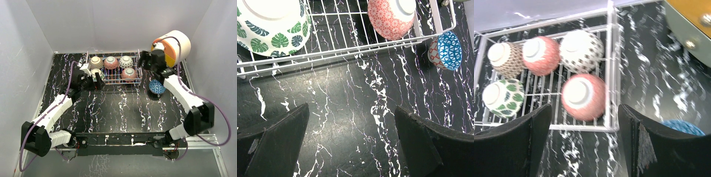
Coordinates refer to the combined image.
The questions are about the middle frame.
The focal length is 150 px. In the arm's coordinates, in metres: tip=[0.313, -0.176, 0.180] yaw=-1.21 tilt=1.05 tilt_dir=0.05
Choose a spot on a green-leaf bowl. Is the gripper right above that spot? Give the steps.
Green-leaf bowl: pixel (272, 25)
Where the gripper would land: (314, 105)
Error right in the image ~ -0.078 m
Error up in the image ~ 0.104 m
Image right, in the arm's axes = (cos(yaw), sin(yaw)) = (cos(-1.21), sin(-1.21)) = (0.353, -0.936)
Image up, in the arm's axes = (-sin(yaw), cos(yaw)) = (0.936, 0.353)
Move = error right * image right + error up * image up = -0.078 * (0.353, -0.936) + 0.104 * (0.936, 0.353) = (0.070, 0.110) m
Target = tip + move = (0.313, -0.176) + (0.070, 0.110) = (0.383, -0.066) m
Length of the move = sqrt(0.070**2 + 0.110**2) = 0.130 m
Lined up (within 0.02 m)? 0.130 >= 0.02, so no
